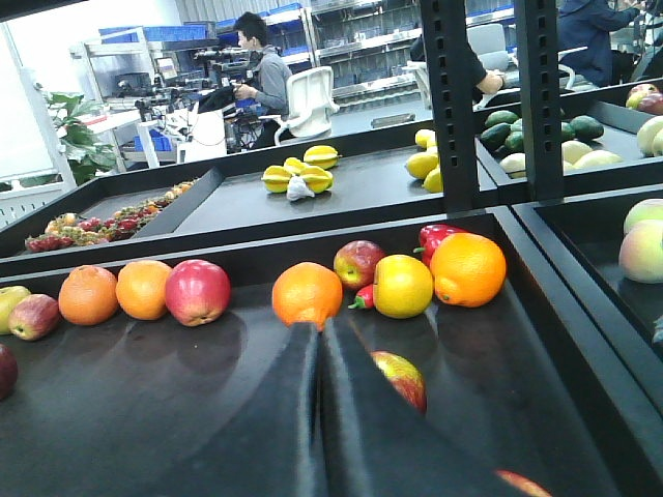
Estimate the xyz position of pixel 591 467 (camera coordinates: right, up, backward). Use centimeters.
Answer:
(21.6, -19.2, -41.1)

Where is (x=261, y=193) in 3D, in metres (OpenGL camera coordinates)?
(-0.163, 0.097, -1.437)

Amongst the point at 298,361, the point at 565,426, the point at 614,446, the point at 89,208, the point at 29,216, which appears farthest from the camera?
the point at 89,208

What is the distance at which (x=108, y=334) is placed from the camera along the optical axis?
809mm

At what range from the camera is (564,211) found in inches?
29.98

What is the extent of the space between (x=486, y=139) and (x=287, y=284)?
0.841 m

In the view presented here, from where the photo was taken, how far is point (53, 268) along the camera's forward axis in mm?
1024

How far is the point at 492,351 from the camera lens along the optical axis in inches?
22.77

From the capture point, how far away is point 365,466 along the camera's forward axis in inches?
2.50

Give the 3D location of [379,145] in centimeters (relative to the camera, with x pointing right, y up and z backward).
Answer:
(18.9, 25.8, -160.5)

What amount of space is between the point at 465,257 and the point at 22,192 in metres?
1.587

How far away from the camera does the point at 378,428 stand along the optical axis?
0.072 metres

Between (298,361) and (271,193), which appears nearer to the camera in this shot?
(298,361)

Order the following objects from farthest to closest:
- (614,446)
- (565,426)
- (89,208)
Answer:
(89,208)
(565,426)
(614,446)

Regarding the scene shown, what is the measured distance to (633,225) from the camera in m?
0.697

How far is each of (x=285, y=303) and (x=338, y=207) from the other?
21.25 inches

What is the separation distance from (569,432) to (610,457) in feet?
0.168

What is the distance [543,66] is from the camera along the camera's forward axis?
0.720 meters

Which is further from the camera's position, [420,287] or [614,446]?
[420,287]

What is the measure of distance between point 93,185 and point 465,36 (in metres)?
1.374

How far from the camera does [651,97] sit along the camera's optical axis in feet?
4.193

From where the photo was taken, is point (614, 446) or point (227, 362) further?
point (227, 362)

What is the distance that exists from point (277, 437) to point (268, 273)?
31.42 inches
